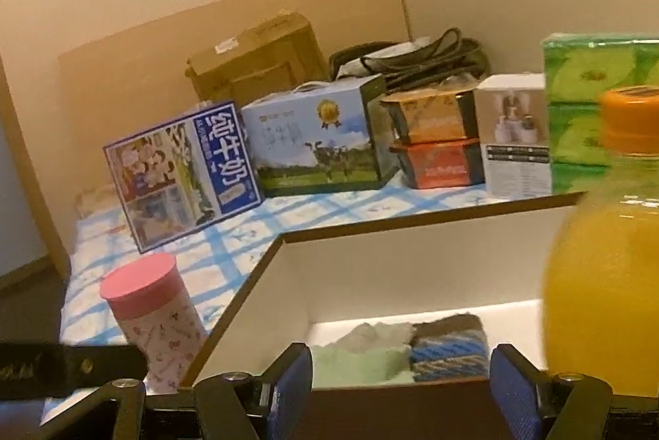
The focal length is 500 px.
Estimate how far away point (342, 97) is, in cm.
88.3
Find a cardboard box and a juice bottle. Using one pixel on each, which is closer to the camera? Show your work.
Cardboard box: pixel (319, 136), depth ≈ 93.0 cm
Juice bottle: pixel (644, 283), depth ≈ 15.0 cm
Comparison: 15.0 < 93.0
Closer: juice bottle
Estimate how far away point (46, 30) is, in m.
1.269
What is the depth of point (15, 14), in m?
1.191
